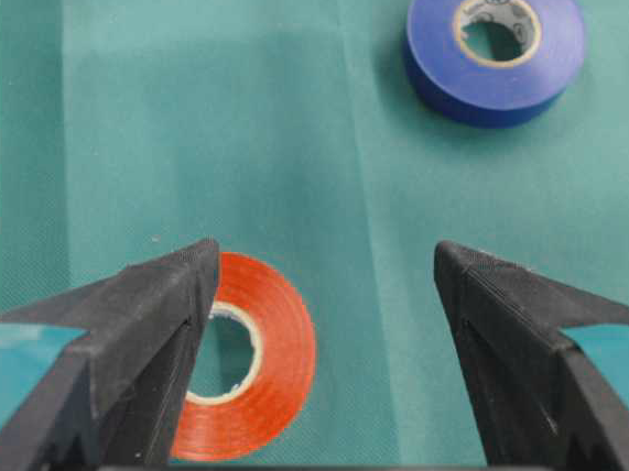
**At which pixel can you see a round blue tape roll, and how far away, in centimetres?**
(496, 44), 31 cm

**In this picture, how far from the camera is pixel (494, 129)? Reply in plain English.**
Pixel (494, 129) sits about 30 cm away.

